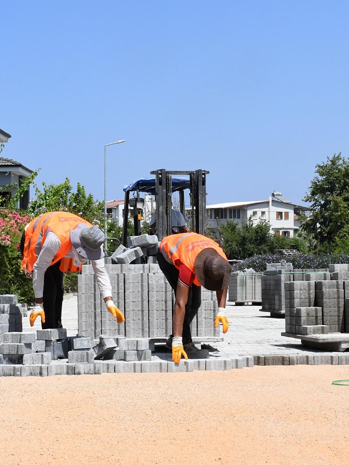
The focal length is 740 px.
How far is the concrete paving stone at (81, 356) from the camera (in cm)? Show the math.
Opposite edges: (67, 356), (94, 355)
True size ≈ 30.4 cm
Size in pixels = √((94 − 67)² + (356 − 355)²) = 27 px
Depth = focal length × true size ÷ size in pixels = 740 × 30.4 ÷ 27 = 833.2 cm
